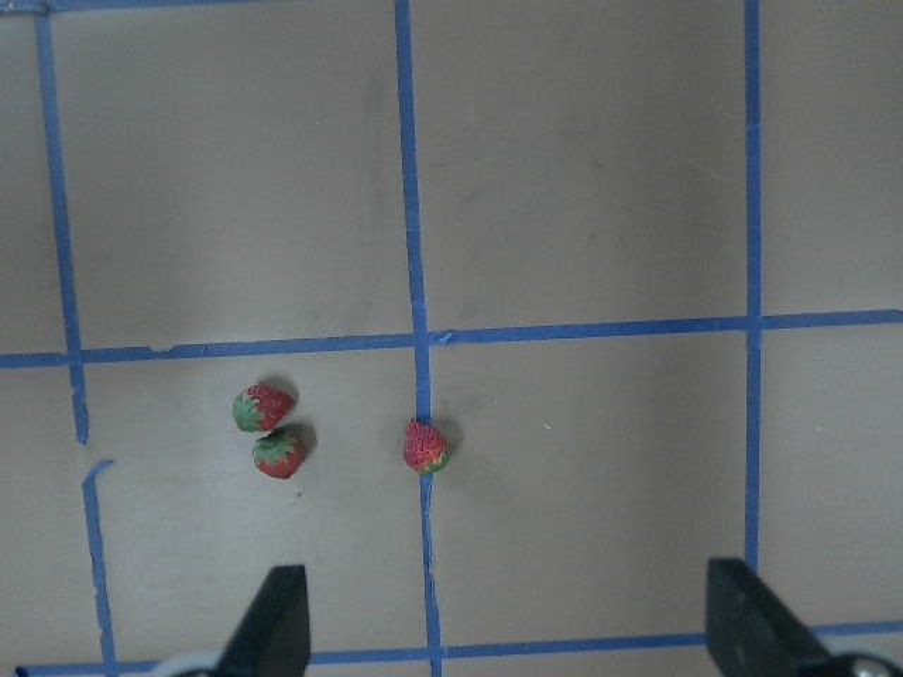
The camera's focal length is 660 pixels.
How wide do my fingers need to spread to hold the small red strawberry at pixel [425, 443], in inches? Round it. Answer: Somewhere near 1 inch.
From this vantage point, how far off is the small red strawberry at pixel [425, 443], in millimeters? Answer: 448 millimeters, roughly.
